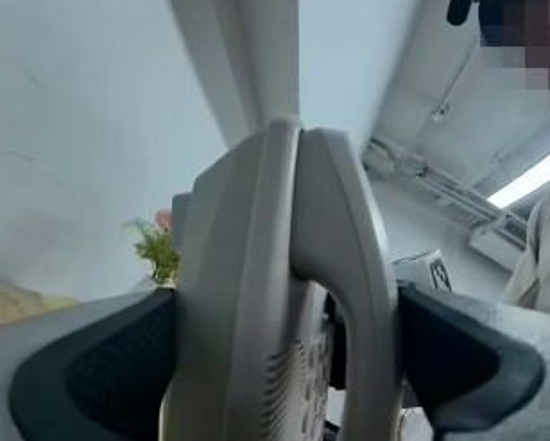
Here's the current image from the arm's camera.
By my estimate, the telephone at (275, 366) is 7.3 centimetres from the camera.
The nearer to the camera, of the surface at (418, 67) and the surface at (427, 15), is the surface at (427, 15).
Of the surface at (368, 255) and the surface at (99, 230), the lower depth value goes to the surface at (368, 255).
Looking at the surface at (407, 205) and the surface at (171, 17), what sits nearer the lens is the surface at (171, 17).
The camera depth at the surface at (473, 124) is 199.1 centimetres.
The Euclidean distance from the surface at (473, 124) to the telephone at (275, 366) measures 277.9 centimetres.
